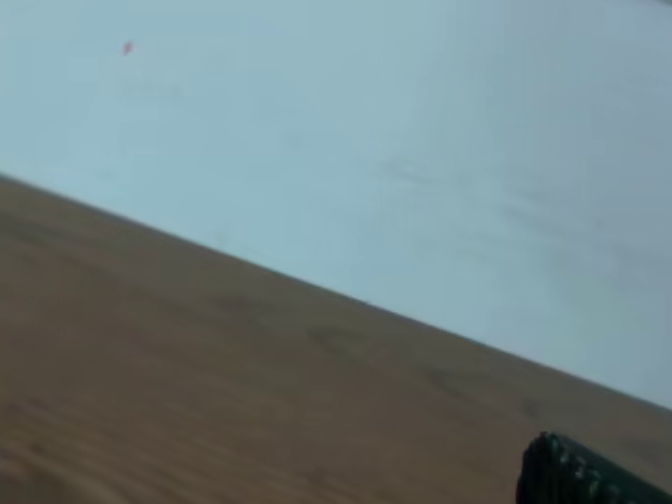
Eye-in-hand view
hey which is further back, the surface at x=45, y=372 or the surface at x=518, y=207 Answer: It's the surface at x=518, y=207.
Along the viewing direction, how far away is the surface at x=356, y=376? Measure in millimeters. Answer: Estimated at 517 millimeters.
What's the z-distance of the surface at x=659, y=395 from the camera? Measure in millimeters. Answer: Somewhere near 705 millimeters.
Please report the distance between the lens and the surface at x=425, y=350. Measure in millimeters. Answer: About 610 millimeters from the camera.
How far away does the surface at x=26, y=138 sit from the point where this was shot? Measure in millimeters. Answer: It's 580 millimeters away.
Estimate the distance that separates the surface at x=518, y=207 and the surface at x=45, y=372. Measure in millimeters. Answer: Around 457 millimeters.
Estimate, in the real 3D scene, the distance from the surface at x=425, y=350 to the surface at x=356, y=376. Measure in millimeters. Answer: approx 117 millimeters
